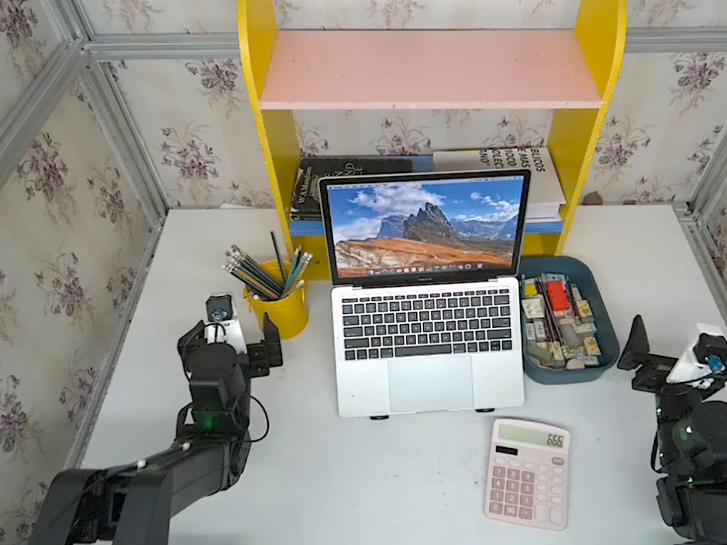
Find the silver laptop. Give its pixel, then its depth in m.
(428, 268), 0.904 m
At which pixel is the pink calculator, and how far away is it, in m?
(532, 452), 0.866 m
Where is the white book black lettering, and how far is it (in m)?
(546, 200), 0.995 m
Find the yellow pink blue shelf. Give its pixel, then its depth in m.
(293, 67), 0.856 m
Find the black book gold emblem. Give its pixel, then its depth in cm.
(311, 167), 106.8 cm
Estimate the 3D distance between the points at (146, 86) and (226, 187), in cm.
25.6
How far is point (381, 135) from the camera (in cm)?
115.3
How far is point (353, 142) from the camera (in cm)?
115.5
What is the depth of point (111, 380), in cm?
97.7
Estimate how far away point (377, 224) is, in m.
0.83
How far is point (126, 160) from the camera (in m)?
1.13
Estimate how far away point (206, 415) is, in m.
0.69
